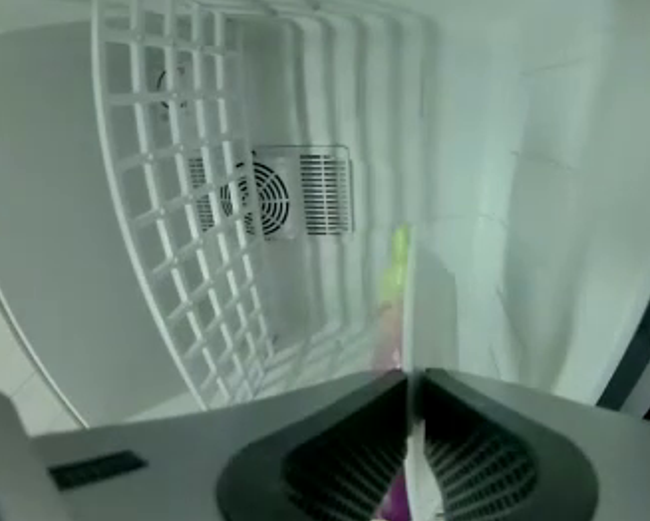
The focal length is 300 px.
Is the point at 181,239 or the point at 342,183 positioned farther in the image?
the point at 181,239

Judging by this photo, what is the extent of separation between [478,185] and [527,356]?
0.17 m

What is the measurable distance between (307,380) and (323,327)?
0.08 meters

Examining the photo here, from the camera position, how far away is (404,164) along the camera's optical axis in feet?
0.93

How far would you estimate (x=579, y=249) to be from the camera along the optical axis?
4.73 inches

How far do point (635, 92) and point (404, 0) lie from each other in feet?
0.60

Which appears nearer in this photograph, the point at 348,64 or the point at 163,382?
the point at 348,64

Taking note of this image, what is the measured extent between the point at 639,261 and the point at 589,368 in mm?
66

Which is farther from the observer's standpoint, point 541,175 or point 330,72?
point 330,72

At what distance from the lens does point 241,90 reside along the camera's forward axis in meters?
0.27

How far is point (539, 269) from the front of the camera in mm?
168

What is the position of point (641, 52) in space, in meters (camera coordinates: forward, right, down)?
(0.057, 0.116, -0.082)

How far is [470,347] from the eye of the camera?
11.83 inches

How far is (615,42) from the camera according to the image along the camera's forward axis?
0.229 feet

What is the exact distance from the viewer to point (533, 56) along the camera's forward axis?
0.15m

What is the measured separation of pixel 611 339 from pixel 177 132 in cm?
28.6

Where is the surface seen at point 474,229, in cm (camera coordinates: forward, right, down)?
(29.2, 15.7, -3.2)

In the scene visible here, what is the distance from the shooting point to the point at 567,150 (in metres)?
0.13

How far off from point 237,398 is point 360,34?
0.36 m

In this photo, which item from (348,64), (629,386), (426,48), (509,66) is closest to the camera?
(629,386)

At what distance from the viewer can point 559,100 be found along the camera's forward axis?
0.423ft

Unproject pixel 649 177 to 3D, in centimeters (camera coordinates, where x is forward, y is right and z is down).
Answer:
(6.7, 11.9, -3.0)

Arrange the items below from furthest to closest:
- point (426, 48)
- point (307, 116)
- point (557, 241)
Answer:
1. point (307, 116)
2. point (426, 48)
3. point (557, 241)
